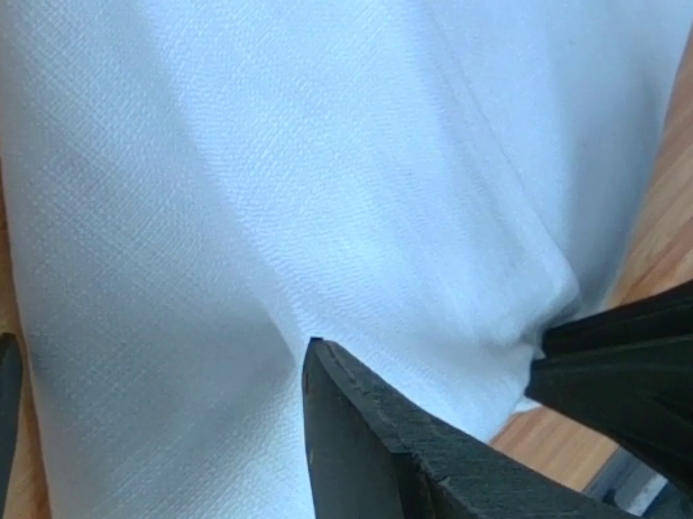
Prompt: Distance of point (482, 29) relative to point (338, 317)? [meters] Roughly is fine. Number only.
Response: 0.08

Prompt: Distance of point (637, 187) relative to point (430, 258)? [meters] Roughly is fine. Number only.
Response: 0.10

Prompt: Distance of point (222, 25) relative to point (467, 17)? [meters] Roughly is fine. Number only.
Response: 0.08

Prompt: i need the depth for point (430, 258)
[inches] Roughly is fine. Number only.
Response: 9

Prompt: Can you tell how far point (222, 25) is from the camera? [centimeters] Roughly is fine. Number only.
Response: 16

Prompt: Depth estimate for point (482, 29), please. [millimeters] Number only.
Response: 222

